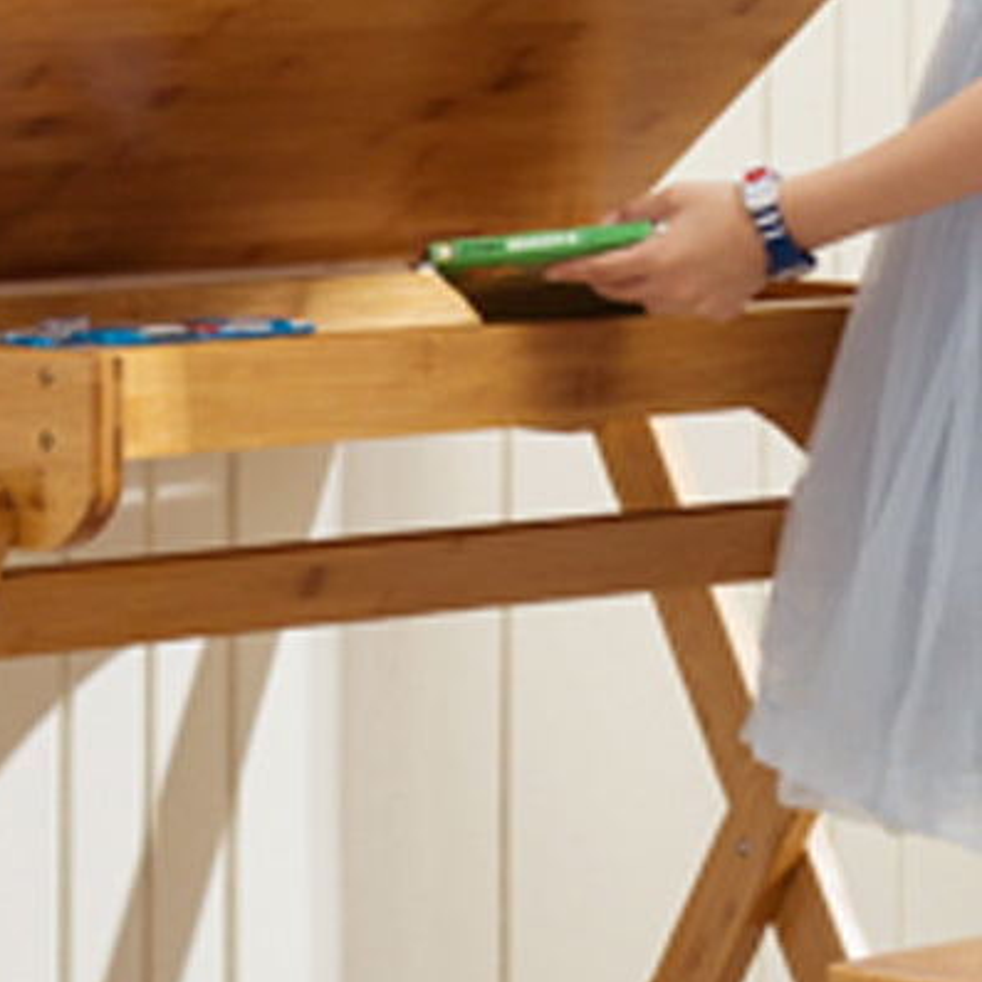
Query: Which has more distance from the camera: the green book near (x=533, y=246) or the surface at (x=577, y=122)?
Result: surface at (x=577, y=122)
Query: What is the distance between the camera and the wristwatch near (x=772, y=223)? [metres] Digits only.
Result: 2.54
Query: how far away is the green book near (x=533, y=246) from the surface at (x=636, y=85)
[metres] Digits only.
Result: 0.42
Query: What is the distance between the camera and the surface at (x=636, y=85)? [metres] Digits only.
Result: 2.95
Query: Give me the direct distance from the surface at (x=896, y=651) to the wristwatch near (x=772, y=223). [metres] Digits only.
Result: 0.29
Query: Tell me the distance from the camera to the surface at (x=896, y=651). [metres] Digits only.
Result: 2.61
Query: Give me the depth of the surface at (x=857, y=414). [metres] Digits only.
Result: 2.64
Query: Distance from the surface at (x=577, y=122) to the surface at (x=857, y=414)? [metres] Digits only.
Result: 0.41
